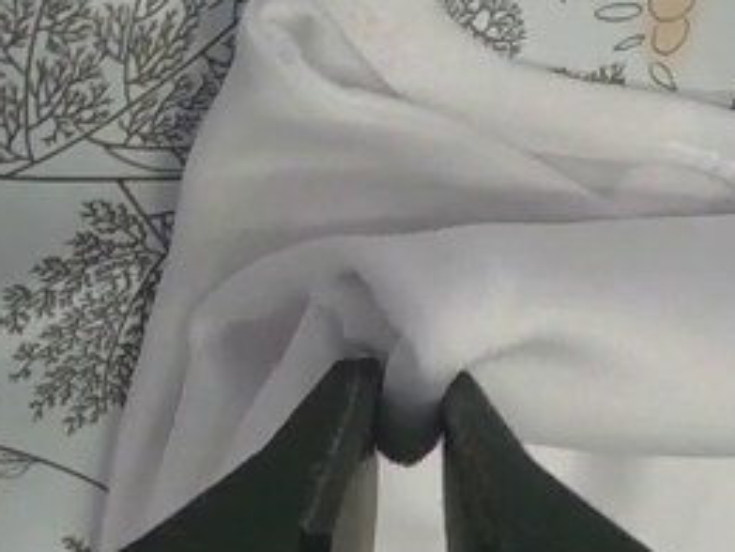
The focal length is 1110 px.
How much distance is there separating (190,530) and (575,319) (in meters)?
0.096

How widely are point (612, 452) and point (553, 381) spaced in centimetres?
5.1

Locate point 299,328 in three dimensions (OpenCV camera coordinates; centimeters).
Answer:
(-1.0, 0.8, 16.3)

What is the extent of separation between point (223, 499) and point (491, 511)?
0.075 ft

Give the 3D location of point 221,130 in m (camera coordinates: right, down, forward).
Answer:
(-0.020, -0.020, 0.155)

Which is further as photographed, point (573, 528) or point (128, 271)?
point (128, 271)

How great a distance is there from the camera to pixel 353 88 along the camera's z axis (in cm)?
16.1

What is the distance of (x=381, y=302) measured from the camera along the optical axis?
153mm

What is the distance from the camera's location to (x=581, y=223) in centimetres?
18.6

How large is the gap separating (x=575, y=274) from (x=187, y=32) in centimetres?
7.0

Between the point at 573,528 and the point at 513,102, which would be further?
the point at 513,102

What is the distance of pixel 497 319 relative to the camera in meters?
0.159

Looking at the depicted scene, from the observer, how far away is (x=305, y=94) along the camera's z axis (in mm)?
154

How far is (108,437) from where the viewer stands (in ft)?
0.587

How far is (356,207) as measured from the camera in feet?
0.552

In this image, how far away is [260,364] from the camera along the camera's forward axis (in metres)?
0.168

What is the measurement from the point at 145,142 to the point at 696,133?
0.105 meters

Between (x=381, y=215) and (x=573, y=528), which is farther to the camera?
(x=381, y=215)

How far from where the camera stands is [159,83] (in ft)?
0.495

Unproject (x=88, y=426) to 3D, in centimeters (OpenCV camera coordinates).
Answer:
(-4.4, 2.4, 17.6)

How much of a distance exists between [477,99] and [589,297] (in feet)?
0.118
